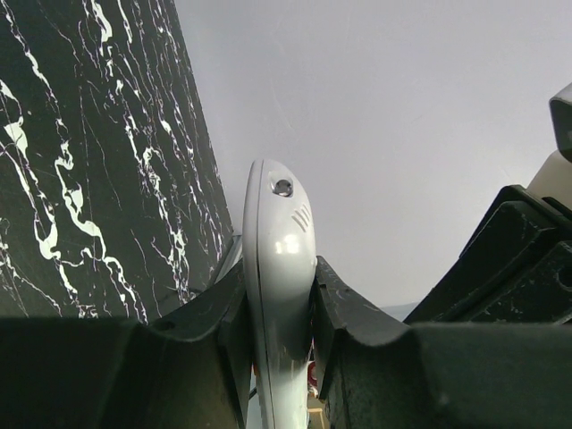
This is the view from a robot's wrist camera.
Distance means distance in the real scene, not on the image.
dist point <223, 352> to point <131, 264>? Around 305mm.
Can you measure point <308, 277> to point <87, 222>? Around 250mm.
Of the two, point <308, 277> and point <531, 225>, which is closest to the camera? Point <308, 277>.
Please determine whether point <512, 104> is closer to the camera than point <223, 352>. No.
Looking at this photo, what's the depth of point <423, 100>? Around 666mm.
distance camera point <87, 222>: Around 283mm.
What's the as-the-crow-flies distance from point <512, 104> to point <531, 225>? Around 655mm.
